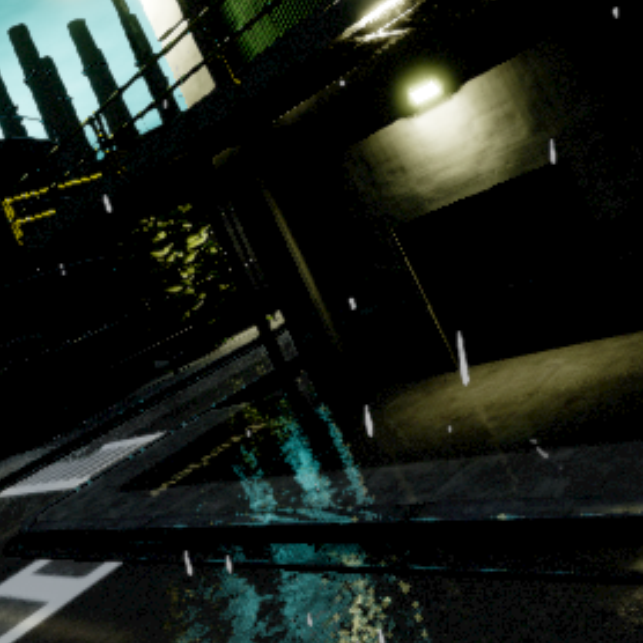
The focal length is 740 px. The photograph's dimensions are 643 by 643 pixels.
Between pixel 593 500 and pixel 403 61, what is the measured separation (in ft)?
21.8

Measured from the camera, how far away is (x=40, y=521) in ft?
46.9

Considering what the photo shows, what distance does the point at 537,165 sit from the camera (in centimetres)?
1015

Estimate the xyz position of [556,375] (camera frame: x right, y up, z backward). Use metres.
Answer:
(2.84, -0.53, -10.06)

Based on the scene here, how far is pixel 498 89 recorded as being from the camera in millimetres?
10021

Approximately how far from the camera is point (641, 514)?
6146mm

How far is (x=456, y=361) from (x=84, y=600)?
6347mm

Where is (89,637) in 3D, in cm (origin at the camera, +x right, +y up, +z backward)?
(-268, -345, -894)

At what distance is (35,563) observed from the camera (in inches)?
506

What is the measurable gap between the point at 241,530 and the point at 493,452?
3.15m

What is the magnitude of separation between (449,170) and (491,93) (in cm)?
130

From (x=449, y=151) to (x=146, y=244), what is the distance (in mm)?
26282

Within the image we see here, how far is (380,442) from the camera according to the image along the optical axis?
1039cm

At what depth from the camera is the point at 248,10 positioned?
12.0 meters

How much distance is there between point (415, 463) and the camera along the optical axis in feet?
29.9

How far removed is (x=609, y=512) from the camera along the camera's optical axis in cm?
634

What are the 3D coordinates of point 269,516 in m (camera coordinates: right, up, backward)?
(-0.68, -2.18, -9.33)

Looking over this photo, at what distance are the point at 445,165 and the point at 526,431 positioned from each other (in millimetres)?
4115
